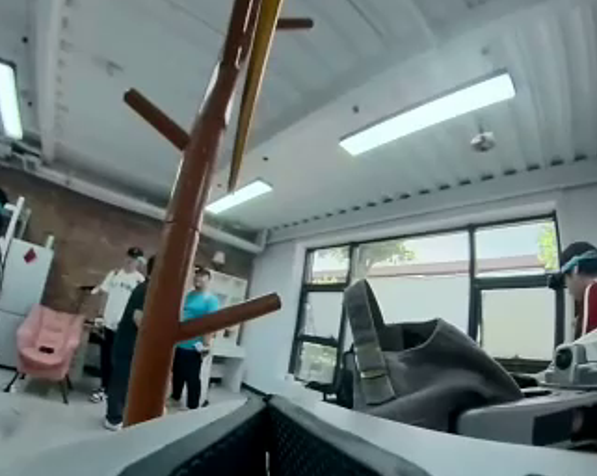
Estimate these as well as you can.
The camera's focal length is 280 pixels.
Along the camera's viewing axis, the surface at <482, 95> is 147.1 centimeters out.
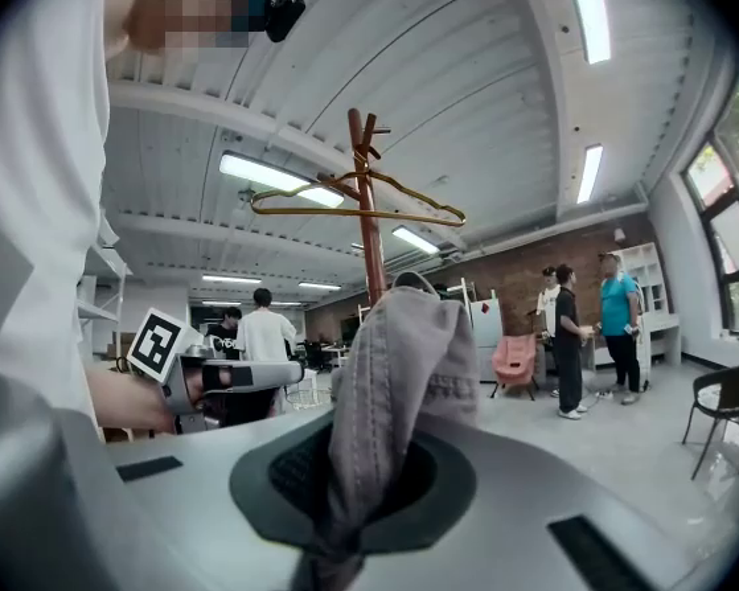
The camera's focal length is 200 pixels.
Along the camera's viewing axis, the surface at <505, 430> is 156.5 centimeters out.
